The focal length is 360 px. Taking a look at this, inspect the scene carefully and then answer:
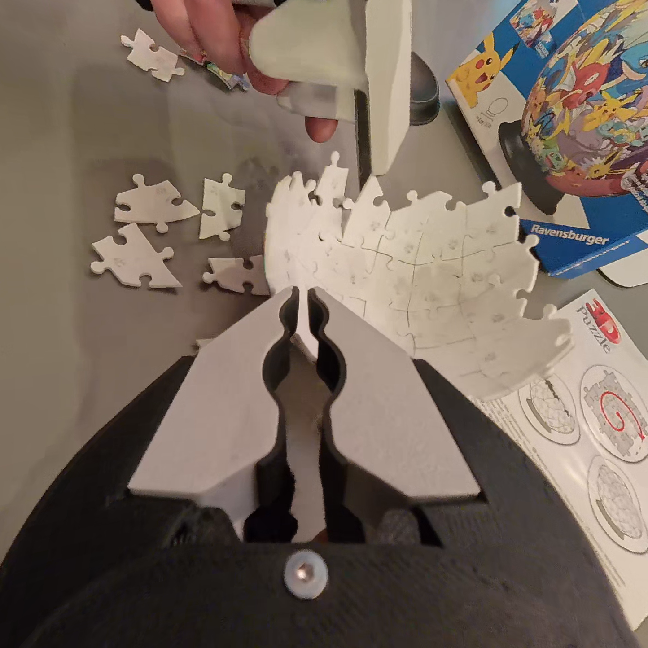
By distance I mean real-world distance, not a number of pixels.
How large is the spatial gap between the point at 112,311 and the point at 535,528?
165 millimetres

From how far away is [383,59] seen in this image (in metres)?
0.129

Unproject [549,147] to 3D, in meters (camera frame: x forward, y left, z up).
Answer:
(0.262, -0.156, 0.123)

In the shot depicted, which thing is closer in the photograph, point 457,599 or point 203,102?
point 457,599

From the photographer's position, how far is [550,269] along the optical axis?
0.263 m

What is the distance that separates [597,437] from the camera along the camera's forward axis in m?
0.241

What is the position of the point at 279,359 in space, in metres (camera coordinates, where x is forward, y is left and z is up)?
(0.102, 0.013, -0.010)

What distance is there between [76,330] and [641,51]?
34.5cm

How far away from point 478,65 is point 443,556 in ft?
1.168

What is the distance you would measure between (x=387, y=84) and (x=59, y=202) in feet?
0.507

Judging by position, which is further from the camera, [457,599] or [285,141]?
[285,141]

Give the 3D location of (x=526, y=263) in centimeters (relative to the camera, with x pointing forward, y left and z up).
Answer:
(17.2, -9.2, 2.8)

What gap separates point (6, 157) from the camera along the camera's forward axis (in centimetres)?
16.3

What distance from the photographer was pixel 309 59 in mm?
134

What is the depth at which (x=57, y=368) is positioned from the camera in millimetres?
140

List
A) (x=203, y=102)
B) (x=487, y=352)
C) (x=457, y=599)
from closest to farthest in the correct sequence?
(x=457, y=599) < (x=487, y=352) < (x=203, y=102)

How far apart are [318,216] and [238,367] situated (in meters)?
0.101

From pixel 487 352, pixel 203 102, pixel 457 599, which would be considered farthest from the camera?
pixel 203 102

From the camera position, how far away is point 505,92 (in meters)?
0.282

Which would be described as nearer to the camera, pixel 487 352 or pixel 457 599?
pixel 457 599

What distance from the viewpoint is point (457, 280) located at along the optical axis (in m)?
0.181

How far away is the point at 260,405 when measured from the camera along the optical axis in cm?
8.0

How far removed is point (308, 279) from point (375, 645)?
0.136m
